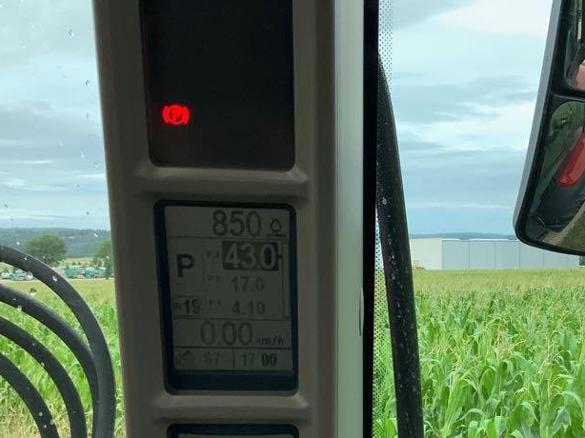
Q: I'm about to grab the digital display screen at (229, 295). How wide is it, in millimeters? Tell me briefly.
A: To fit around the digital display screen at (229, 295), the fingers should spread 62 millimeters.
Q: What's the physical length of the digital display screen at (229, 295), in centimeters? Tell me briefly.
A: The real-world length of the digital display screen at (229, 295) comes to approximately 9.0 centimeters.
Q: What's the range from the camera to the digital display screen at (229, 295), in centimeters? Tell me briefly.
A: Looking through the camera, the digital display screen at (229, 295) is about 58.6 centimeters away.
